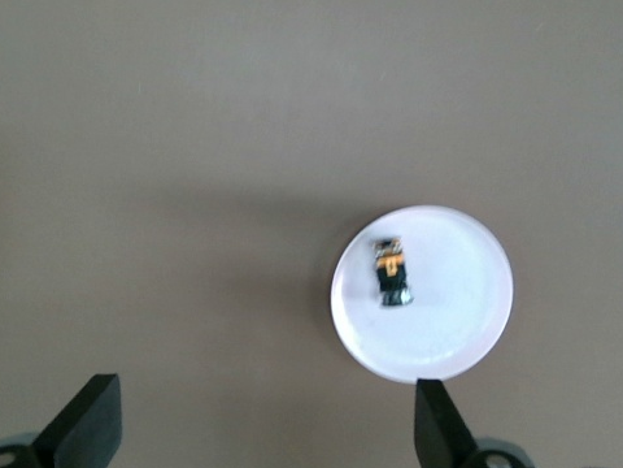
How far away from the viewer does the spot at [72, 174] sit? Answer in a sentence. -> The depth of the spot at [72, 174] is 20in.
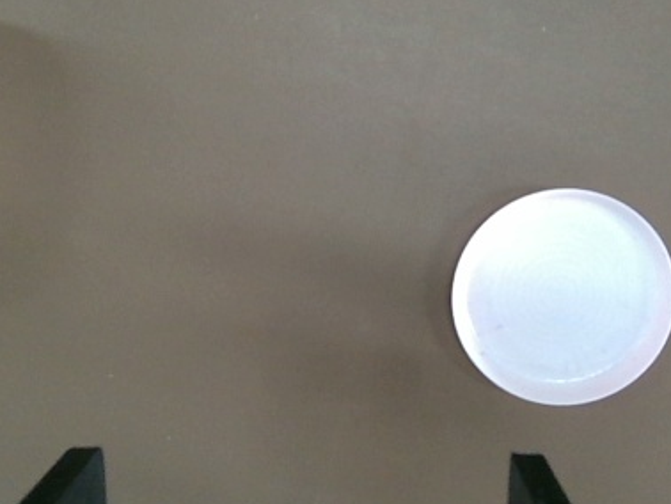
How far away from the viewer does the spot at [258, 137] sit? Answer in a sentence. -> The depth of the spot at [258, 137] is 23in.
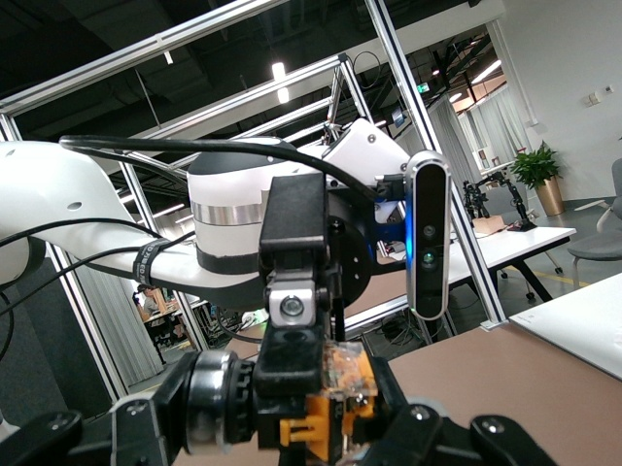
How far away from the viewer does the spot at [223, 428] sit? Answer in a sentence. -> The depth of the spot at [223, 428] is 5in.
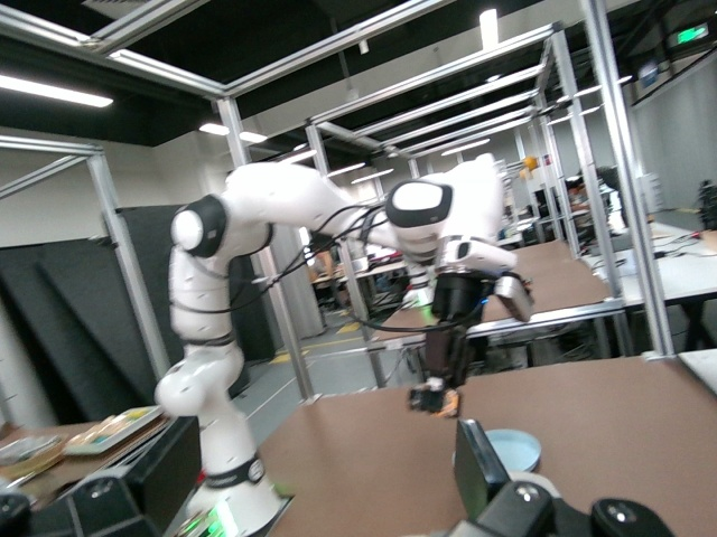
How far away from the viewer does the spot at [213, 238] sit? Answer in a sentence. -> The depth of the spot at [213, 238] is 27in.
